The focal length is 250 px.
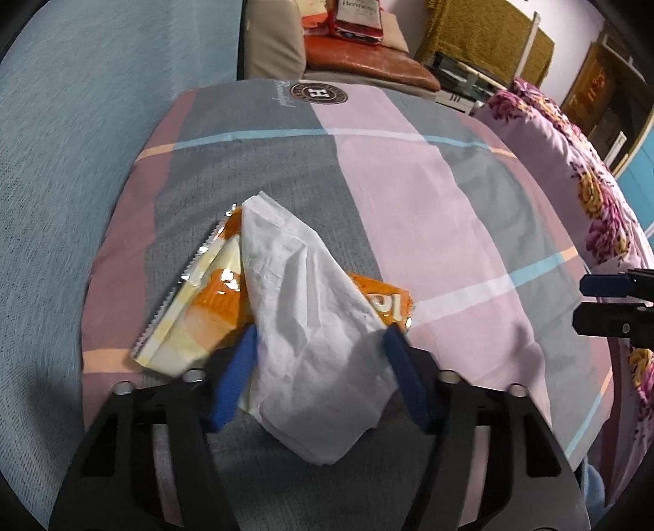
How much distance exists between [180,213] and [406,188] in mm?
192

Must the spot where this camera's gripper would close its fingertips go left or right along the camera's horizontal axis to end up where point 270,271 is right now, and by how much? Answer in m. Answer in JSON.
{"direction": "left", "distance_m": 0.023}

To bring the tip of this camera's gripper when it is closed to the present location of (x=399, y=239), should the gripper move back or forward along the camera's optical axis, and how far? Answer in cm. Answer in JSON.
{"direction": "forward", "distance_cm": 5.2}

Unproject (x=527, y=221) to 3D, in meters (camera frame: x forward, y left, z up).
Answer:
(0.233, -0.261, 0.055)

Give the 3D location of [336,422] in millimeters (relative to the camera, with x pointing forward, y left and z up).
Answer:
(97, -7, -71)

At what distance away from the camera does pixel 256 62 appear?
698 millimetres

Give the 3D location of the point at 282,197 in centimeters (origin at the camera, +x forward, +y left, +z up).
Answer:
(18.4, 2.9, 5.1)

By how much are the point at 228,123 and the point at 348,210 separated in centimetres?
16.9

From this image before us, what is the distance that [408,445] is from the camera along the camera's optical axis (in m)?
0.11

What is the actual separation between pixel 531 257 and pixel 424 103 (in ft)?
1.03

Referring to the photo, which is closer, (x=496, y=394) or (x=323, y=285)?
(x=496, y=394)

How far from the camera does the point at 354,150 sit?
229 mm

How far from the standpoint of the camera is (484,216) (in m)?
0.22

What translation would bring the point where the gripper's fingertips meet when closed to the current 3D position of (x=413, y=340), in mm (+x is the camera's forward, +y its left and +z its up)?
(14, -58, -11)

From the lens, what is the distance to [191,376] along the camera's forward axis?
71mm

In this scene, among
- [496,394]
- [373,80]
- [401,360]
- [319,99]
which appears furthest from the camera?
[373,80]

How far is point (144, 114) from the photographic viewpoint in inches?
8.69

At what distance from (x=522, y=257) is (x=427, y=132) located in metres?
0.20

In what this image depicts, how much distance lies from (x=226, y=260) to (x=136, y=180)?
14.6 centimetres

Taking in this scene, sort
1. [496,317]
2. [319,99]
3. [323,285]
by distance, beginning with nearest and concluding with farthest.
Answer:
[323,285] → [496,317] → [319,99]

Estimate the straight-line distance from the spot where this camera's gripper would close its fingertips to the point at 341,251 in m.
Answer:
0.06

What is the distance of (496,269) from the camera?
0.18m

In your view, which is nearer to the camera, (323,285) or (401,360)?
(401,360)

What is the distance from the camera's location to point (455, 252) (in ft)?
0.61

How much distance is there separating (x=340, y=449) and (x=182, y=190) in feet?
0.67

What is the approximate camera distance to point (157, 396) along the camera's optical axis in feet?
0.20

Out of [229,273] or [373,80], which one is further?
[373,80]
